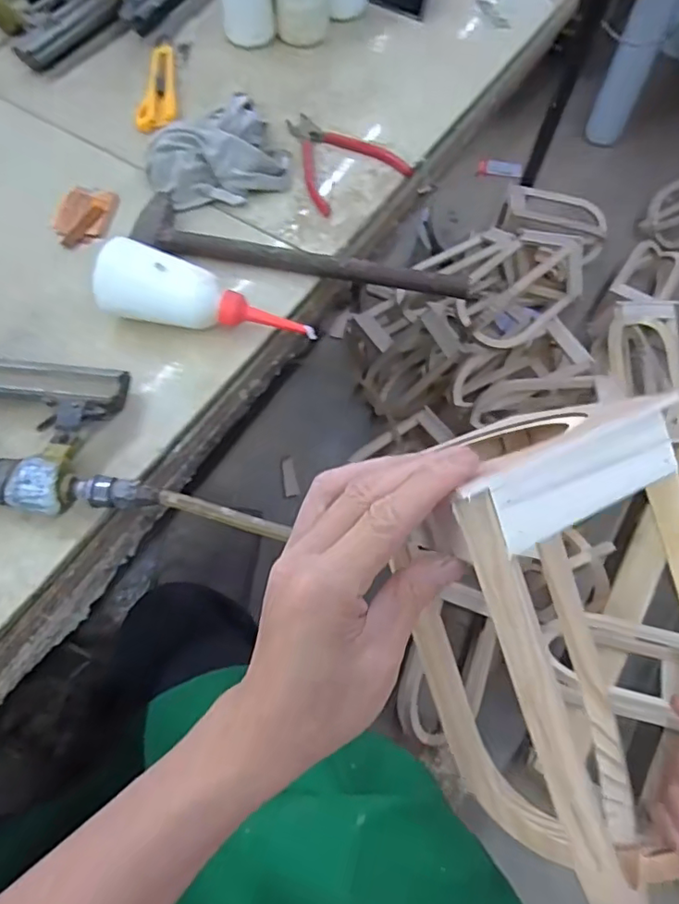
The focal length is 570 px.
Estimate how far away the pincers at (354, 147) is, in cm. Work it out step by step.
Opposite edges: (318, 212), (412, 166)
Actual size across the view ≈ 11.2 cm
Size in the image = √((412 - 318)² + (212 - 166)²) = 105 px
Distance = focal length × actual size / size in the image = 570 × 11.2 / 105 = 60.8 cm
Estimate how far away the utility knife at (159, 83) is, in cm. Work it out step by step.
Opposite edges: (171, 45), (147, 134)
Actual size across the view ≈ 10.6 cm
Size in the image = √((171 - 147)² + (134 - 45)²) = 92 px
Distance = focal length × actual size / size in the image = 570 × 10.6 / 92 = 65.7 cm
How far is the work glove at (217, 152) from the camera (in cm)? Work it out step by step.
Opposite edges: (148, 182), (268, 128)
Actual size across the view ≈ 13.2 cm
Size in the image = √((268 - 148)² + (182 - 128)²) = 132 px
Distance = focal length × actual size / size in the image = 570 × 13.2 / 132 = 57.0 cm
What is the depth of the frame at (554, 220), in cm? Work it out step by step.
Opposite edges: (505, 196), (605, 240)
Actual size across the view ≈ 26.9 cm
Size in the image = √((605 - 505)² + (240 - 196)²) = 109 px
Distance = focal length × actual size / size in the image = 570 × 26.9 / 109 = 140.7 cm
